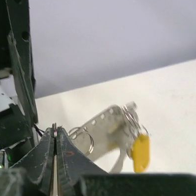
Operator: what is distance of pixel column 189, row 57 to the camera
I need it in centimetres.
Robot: 92.1
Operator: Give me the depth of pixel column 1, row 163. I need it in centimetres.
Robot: 49.6
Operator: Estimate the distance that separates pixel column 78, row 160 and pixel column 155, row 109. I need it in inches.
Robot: 22.5
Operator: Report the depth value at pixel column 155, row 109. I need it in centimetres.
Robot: 63.3
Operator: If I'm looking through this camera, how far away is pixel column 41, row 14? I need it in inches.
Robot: 25.3
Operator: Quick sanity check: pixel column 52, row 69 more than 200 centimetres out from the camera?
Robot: no
